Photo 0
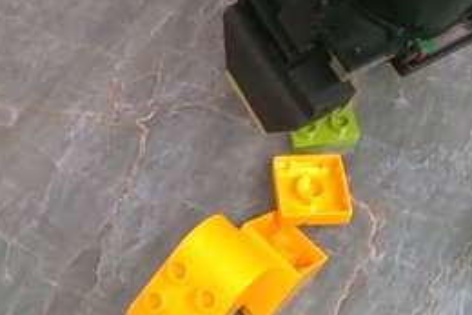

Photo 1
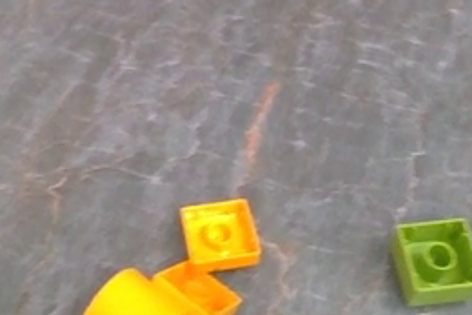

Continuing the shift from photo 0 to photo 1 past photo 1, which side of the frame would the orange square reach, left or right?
left

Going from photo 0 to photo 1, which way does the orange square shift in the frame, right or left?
left

